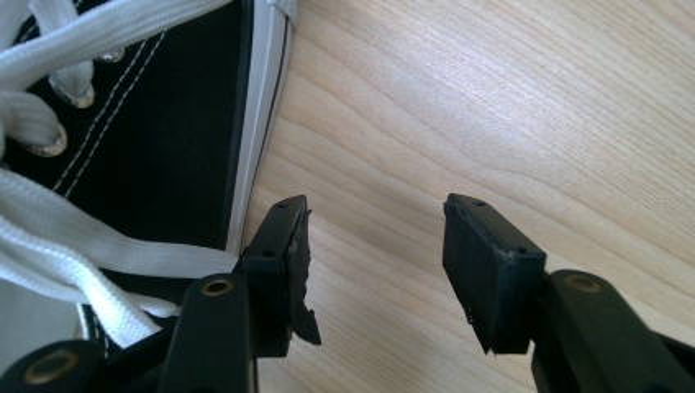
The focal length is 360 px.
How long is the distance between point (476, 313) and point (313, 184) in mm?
83

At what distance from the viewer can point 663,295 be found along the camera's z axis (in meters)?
0.14

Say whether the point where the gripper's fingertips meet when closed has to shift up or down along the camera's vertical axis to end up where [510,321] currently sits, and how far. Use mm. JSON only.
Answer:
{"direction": "down", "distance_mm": 19}

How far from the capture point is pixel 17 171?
0.221ft

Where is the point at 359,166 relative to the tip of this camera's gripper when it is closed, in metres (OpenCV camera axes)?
(-0.004, -0.019, 0.032)

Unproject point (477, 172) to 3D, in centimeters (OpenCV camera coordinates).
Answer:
(5.2, -0.9, 14.3)

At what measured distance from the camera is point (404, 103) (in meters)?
0.14

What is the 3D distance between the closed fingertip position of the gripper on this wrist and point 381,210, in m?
0.03

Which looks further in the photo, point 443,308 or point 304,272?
point 443,308

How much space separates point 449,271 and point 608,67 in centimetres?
11.1

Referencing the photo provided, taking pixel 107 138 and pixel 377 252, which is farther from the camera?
pixel 377 252

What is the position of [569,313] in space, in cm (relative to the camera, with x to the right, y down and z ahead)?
(3.7, 2.0, 5.9)

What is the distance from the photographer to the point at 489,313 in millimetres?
75

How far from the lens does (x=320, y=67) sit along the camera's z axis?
14.4 centimetres

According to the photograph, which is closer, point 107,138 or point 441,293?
point 107,138

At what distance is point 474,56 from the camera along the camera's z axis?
0.464ft

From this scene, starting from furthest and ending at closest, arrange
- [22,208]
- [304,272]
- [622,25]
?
1. [622,25]
2. [304,272]
3. [22,208]

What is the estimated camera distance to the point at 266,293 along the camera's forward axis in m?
0.07

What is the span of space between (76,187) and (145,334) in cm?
4.1

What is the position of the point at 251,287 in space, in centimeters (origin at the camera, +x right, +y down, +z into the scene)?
(-1.9, 1.8, 7.1)

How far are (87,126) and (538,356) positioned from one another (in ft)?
0.36

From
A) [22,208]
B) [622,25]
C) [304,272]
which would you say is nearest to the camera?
[22,208]

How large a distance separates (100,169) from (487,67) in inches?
5.35

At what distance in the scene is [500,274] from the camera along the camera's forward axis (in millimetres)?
70

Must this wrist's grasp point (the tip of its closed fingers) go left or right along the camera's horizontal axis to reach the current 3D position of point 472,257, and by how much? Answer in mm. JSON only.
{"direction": "right", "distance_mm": 20}

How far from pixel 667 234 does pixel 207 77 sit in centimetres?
18.0

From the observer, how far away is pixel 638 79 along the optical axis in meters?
0.14
